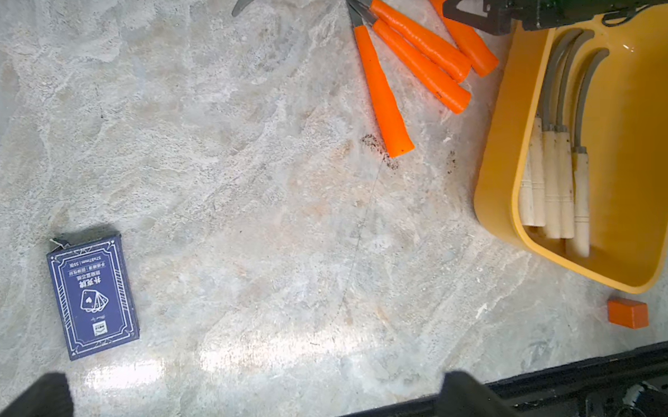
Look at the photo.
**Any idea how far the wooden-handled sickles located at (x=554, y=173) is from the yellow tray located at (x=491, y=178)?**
Close to 10.9 cm.

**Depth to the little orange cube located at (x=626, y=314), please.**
The little orange cube located at (x=626, y=314) sits about 62.1 cm away.

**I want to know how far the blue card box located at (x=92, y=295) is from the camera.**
I'd say 30.2 cm.

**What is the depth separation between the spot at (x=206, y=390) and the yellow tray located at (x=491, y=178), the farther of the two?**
The yellow tray located at (x=491, y=178) sits 10.9 cm further back.

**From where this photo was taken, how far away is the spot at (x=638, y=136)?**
60.9 cm.

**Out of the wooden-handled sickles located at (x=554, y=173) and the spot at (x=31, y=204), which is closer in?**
Closer: the spot at (x=31, y=204)

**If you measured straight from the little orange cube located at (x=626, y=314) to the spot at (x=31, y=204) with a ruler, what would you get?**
I'd say 74.3 cm.

